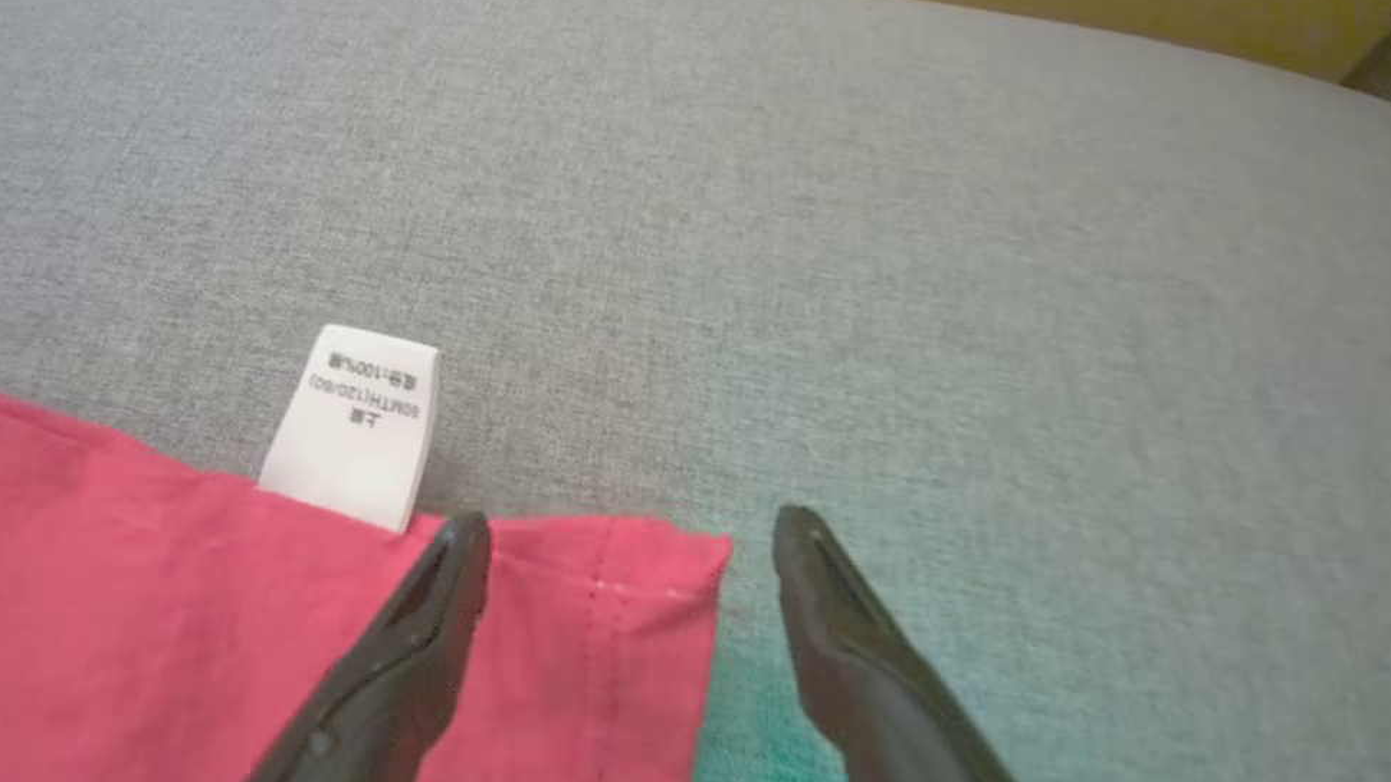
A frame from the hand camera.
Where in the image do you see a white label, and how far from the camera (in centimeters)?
column 351, row 424, 12 centimeters
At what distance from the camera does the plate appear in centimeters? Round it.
not found
